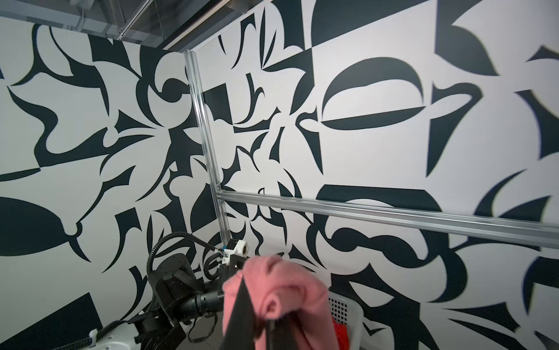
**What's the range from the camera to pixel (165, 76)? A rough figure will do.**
691mm.

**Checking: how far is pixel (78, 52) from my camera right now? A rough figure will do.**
508mm.

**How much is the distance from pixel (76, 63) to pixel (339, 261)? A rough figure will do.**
888mm.

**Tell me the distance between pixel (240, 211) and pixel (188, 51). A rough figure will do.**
613mm.

